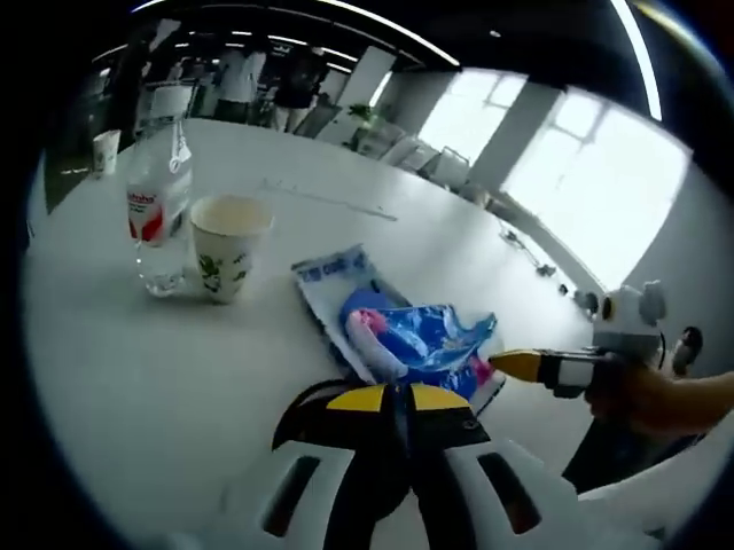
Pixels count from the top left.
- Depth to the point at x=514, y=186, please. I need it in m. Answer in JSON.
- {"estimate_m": 2.40}
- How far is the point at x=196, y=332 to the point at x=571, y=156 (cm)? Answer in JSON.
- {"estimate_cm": 301}
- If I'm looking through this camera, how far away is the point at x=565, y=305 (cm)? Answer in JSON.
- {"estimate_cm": 80}
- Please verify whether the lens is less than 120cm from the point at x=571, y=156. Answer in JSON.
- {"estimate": false}
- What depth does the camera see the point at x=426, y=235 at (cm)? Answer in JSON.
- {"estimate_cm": 55}
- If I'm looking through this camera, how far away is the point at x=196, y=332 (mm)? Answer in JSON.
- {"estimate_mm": 154}
